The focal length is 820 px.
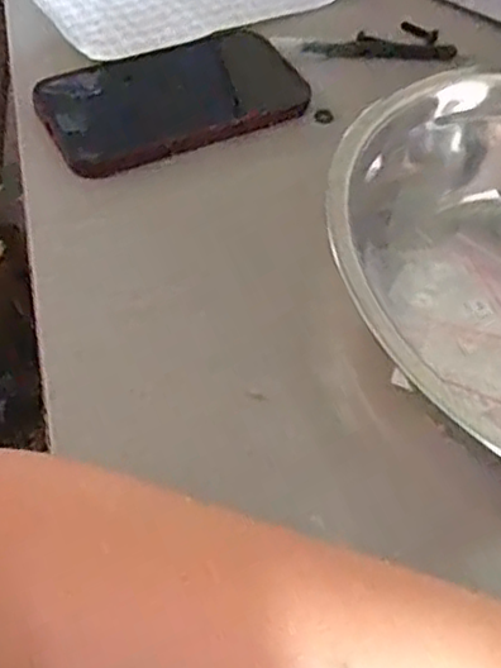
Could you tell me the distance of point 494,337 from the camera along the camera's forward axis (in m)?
0.424

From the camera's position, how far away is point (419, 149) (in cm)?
42.0

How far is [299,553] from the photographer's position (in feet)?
0.884

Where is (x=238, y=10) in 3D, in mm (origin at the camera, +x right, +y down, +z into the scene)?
(-8, -229, 561)

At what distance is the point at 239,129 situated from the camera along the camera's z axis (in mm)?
492

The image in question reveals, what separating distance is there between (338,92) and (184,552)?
0.353 m

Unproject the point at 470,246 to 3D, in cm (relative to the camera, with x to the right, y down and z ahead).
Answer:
(11.8, -4.9, 45.8)

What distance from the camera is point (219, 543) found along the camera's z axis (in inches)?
10.69

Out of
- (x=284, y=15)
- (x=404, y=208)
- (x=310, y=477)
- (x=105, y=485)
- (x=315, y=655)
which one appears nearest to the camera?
(x=315, y=655)

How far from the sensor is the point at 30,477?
0.283m

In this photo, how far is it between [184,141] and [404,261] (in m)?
0.145

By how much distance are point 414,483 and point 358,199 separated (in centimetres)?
14.1

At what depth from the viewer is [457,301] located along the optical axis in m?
0.432

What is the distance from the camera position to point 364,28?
0.567 meters

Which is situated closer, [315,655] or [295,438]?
[315,655]

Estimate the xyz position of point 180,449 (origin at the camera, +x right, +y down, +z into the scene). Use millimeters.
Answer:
(-32, 51, 379)

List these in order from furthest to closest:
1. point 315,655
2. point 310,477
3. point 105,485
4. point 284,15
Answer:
point 284,15, point 310,477, point 105,485, point 315,655

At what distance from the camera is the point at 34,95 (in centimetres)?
47.6

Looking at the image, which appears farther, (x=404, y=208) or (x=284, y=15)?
(x=284, y=15)

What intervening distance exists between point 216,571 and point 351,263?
0.496ft

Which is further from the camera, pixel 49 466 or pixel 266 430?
pixel 266 430

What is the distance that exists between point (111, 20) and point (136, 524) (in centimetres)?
37.8

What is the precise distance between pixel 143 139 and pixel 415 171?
0.156 meters
